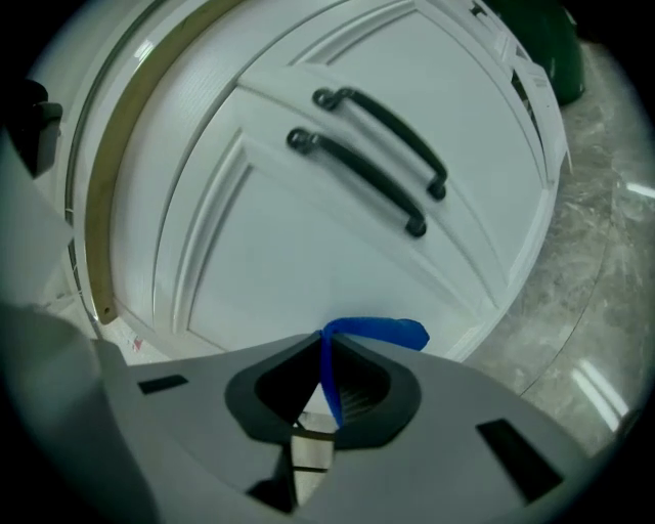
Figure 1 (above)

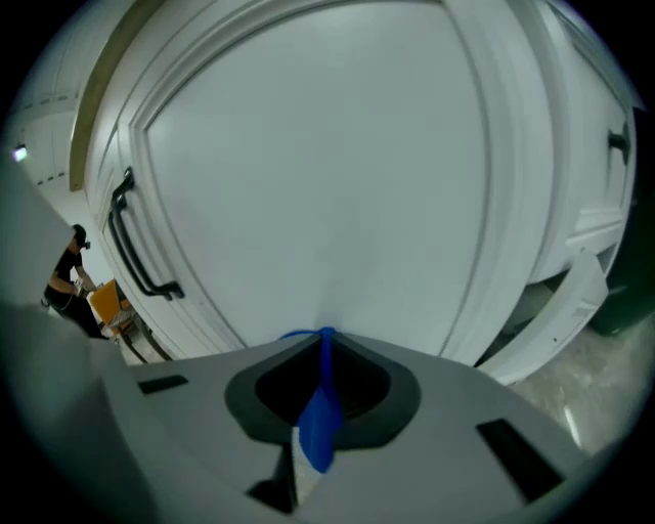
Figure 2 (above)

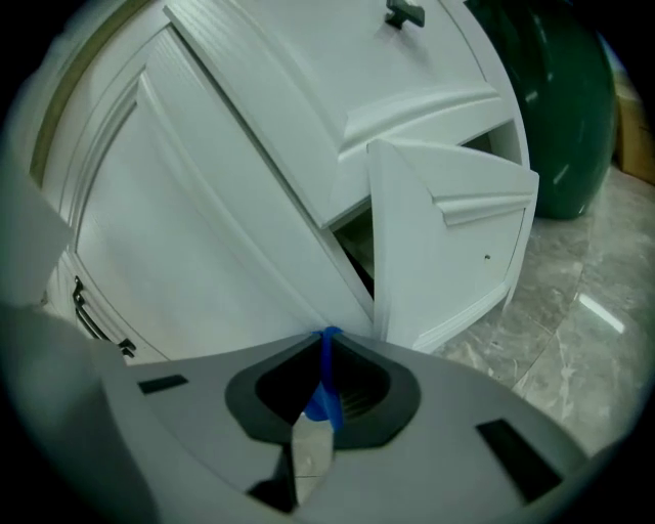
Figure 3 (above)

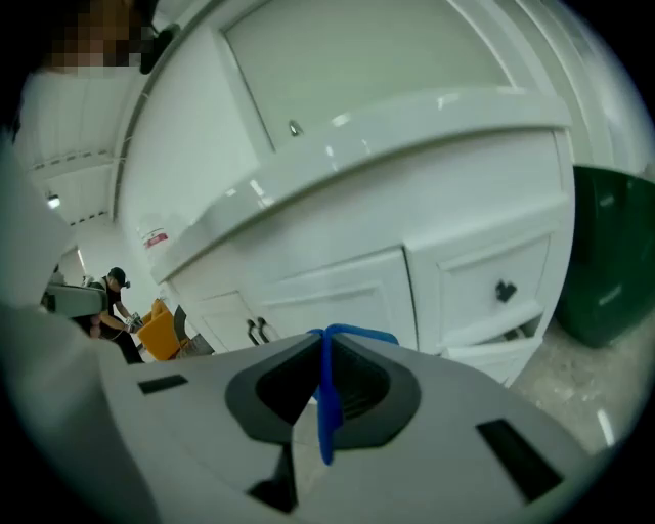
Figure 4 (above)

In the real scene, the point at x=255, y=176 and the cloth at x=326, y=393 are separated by twenty-three centimetres, point to point.
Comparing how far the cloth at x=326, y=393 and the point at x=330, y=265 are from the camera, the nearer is the cloth at x=326, y=393.
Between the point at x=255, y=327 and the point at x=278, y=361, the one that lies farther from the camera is the point at x=255, y=327.
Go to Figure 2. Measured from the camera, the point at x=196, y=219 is eight centimetres away.
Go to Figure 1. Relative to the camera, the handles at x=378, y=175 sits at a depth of nine centimetres.
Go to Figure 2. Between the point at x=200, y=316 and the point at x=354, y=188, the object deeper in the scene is the point at x=200, y=316.
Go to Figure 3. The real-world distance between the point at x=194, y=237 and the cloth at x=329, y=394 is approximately sixteen centimetres.
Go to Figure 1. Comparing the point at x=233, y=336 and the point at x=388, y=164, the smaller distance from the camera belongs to the point at x=388, y=164.
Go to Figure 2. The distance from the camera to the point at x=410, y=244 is seven centimetres.
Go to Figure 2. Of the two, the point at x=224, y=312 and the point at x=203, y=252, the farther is the point at x=224, y=312.
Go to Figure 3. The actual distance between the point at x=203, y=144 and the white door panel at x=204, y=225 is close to six centimetres.
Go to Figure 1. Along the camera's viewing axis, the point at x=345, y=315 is fifteen centimetres out.
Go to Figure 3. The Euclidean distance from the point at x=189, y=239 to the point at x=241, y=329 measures nine centimetres.
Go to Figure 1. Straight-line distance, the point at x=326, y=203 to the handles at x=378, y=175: four centimetres.
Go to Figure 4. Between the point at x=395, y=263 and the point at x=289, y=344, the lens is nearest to the point at x=289, y=344.
